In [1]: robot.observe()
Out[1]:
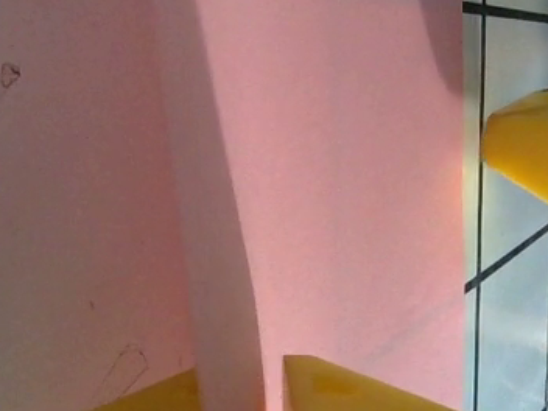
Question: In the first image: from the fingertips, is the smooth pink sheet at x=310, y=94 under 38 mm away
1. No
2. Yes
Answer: 1. No

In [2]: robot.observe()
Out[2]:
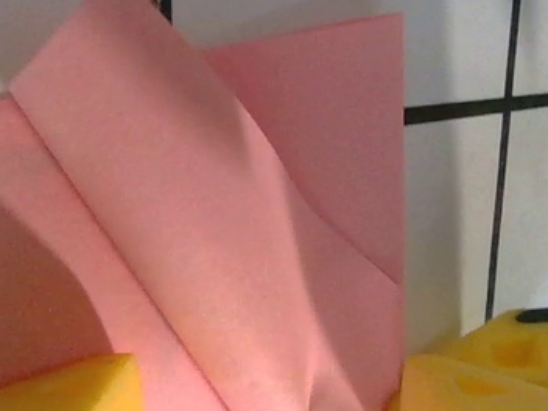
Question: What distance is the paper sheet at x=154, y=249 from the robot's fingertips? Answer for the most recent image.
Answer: 27 mm.

